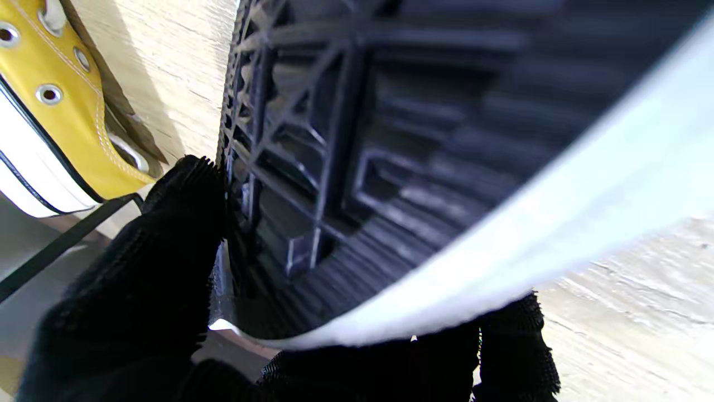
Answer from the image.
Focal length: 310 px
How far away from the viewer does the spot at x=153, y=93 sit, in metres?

0.15 metres

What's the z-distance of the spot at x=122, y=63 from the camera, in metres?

0.14 metres

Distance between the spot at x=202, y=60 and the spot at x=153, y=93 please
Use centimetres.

5 centimetres

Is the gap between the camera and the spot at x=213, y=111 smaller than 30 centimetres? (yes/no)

Yes

